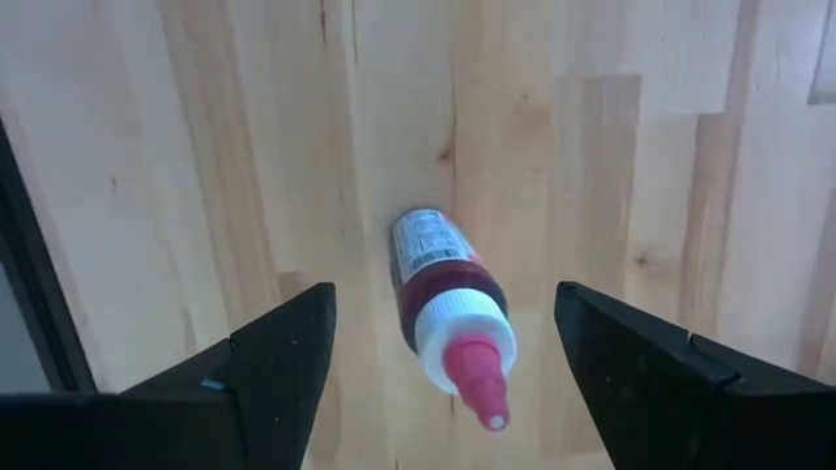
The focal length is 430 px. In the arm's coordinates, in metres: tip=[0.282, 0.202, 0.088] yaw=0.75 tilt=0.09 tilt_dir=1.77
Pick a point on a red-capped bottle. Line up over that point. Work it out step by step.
Red-capped bottle: pixel (450, 313)
Going straight down, the gripper lands at: (450, 282)
Error right in the picture ≈ -0.001 m
Error up in the picture ≈ -0.004 m
Picture right, in the arm's axes = (cos(yaw), sin(yaw)) = (cos(0.75), sin(0.75)) = (0.732, 0.682)
Picture up, in the arm's axes = (-sin(yaw), cos(yaw)) = (-0.682, 0.732)
Move = error right * picture right + error up * picture up = -0.001 * (0.732, 0.682) + (-0.004) * (-0.682, 0.732) = (0.002, -0.004) m
Target = tip + move = (0.282, 0.202) + (0.002, -0.004) = (0.284, 0.198) m
Length of the move = sqrt(0.002^2 + (-0.004)^2) = 0.004 m
Already lined up (within 0.02 m)? 0.004 < 0.02, so yes
